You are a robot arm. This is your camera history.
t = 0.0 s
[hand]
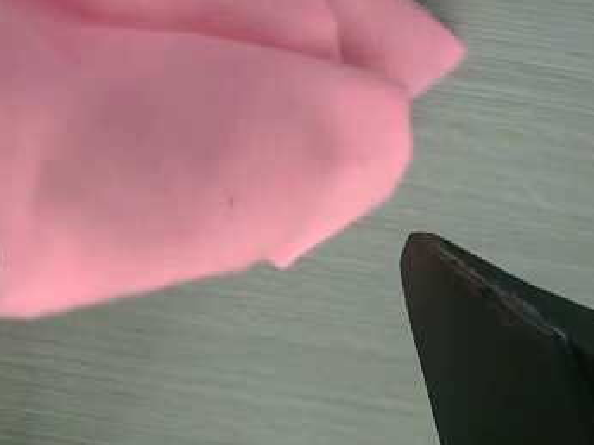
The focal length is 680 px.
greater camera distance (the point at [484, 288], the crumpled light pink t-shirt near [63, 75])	The crumpled light pink t-shirt near [63, 75]
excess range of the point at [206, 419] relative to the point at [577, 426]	0.229 m
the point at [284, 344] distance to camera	0.297 m
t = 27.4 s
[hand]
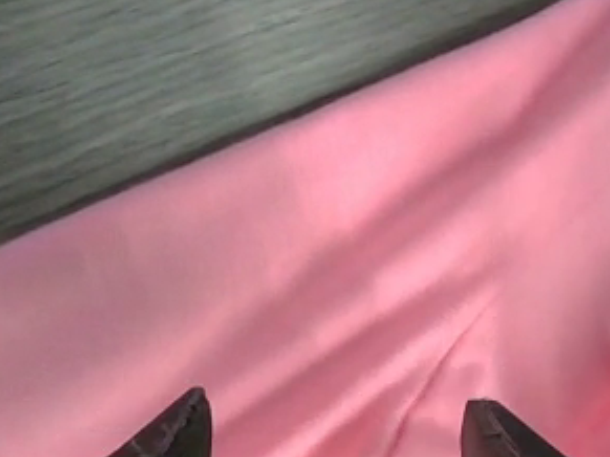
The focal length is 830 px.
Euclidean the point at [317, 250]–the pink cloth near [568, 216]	0.071 m
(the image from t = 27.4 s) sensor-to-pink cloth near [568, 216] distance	0.210 m
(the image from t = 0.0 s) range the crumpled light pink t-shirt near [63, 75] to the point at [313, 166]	0.073 m
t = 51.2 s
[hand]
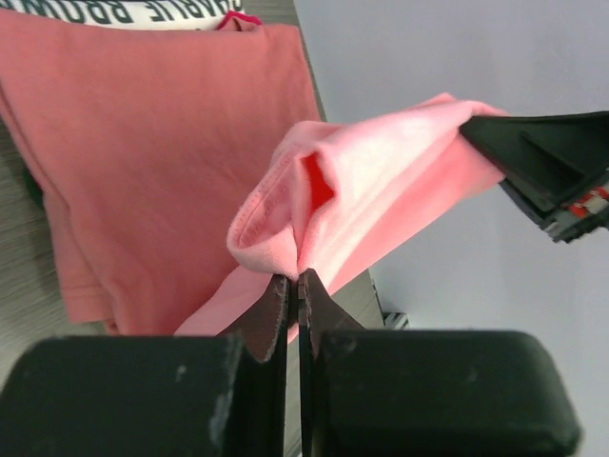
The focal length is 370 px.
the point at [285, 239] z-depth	0.130 m
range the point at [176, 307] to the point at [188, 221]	0.060 m
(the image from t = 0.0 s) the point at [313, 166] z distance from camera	0.192 m
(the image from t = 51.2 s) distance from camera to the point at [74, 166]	0.213 m
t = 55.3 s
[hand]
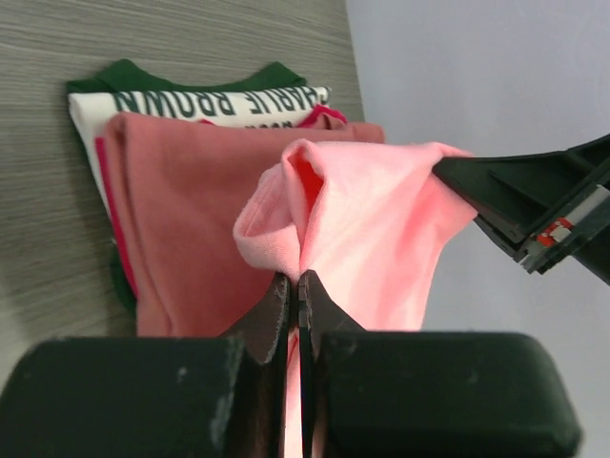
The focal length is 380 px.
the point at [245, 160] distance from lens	0.246 m
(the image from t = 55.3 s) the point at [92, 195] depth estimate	0.232 m
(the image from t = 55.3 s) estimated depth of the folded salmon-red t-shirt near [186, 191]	0.206 m
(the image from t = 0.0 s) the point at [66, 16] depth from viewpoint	0.179 m
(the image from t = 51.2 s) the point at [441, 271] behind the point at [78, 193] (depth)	0.359 m
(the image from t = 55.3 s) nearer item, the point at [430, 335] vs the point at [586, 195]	The point at [430, 335]
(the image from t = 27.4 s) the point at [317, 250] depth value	0.184 m
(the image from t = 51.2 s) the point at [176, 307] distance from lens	0.240 m
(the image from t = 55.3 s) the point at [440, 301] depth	0.552 m
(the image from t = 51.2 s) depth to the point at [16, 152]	0.251 m
